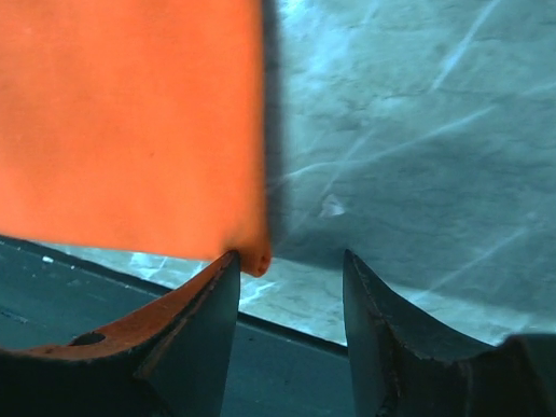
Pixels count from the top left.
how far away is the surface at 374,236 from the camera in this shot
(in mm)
137
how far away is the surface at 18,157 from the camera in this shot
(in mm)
152
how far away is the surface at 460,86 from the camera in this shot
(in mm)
100
